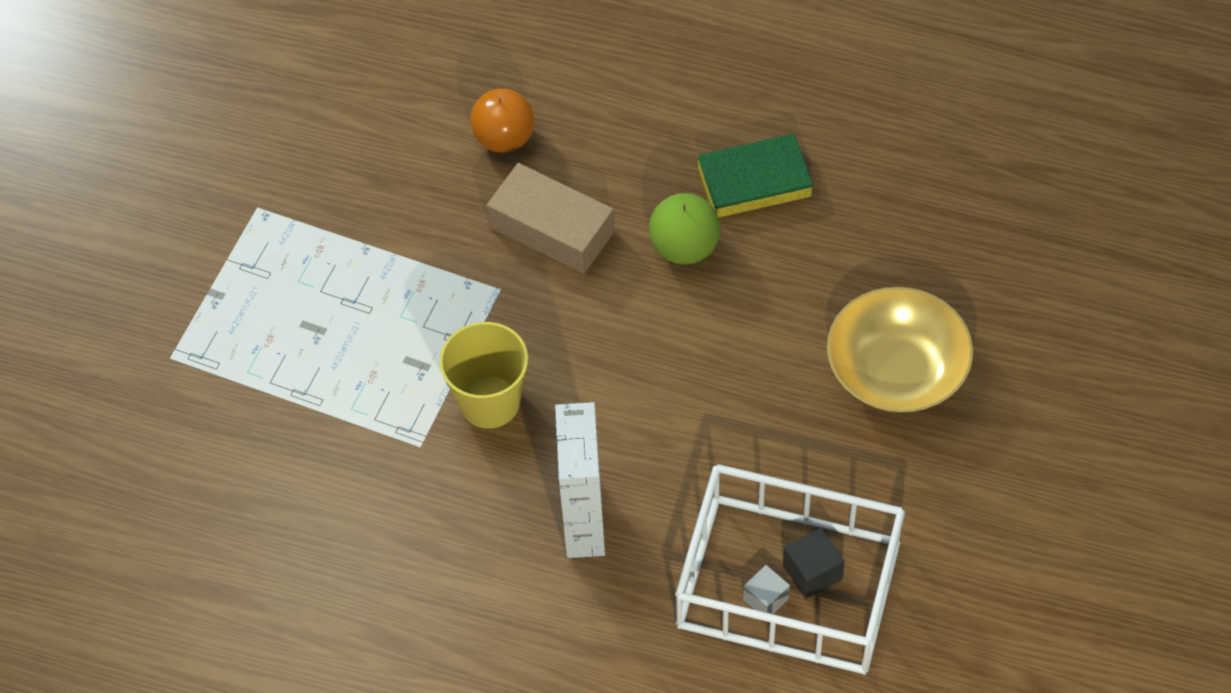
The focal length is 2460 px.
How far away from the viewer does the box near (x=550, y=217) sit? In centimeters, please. 267cm
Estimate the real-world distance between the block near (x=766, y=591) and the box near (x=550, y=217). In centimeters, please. 50cm
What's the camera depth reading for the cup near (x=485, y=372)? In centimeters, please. 261cm
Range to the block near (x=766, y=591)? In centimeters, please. 245cm
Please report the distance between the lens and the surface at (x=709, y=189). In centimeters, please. 271cm
